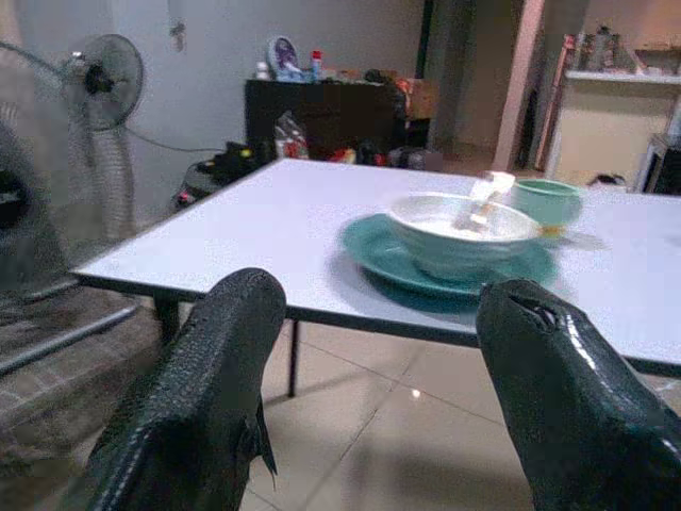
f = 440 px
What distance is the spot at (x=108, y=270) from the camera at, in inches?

18.2 inches or so.

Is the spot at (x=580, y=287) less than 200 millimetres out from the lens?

No

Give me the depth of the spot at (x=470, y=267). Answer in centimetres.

41.5 centimetres.

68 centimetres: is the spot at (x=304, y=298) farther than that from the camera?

No

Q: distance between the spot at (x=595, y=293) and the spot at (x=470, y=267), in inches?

About 6.0 inches apart.

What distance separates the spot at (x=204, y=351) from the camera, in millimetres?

I'd estimate 64 millimetres.

